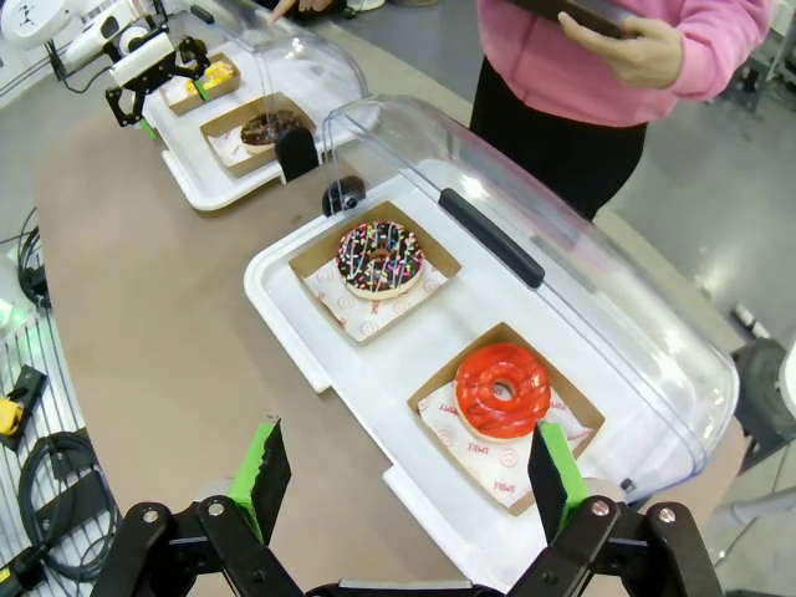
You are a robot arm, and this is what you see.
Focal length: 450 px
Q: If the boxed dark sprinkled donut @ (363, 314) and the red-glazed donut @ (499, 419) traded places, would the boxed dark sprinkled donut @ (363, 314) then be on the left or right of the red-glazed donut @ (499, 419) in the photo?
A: Right.
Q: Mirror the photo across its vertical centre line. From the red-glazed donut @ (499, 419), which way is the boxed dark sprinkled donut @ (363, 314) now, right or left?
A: Right.
